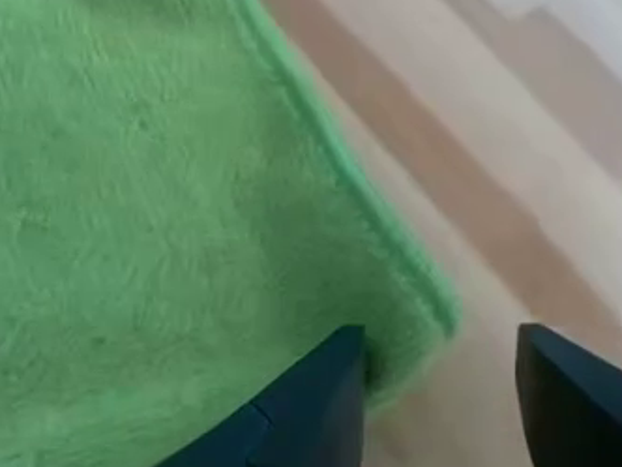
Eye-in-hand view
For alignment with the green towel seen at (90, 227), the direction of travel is left.
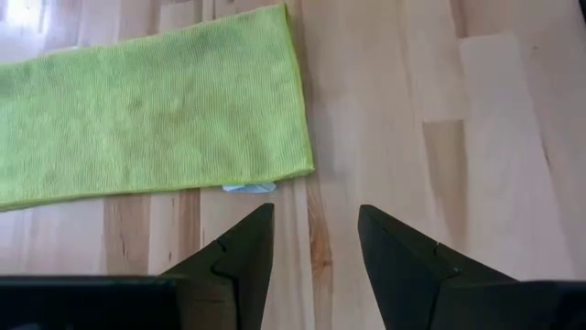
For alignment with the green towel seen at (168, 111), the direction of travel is left.
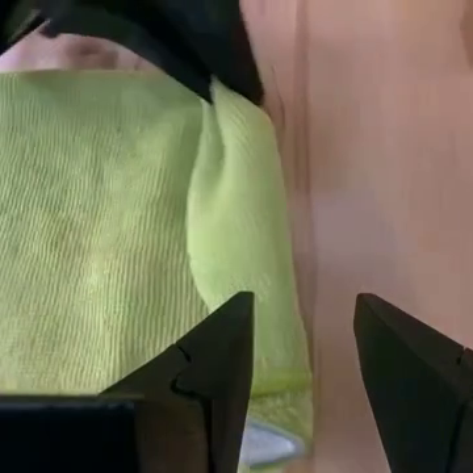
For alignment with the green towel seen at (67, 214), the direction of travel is left.
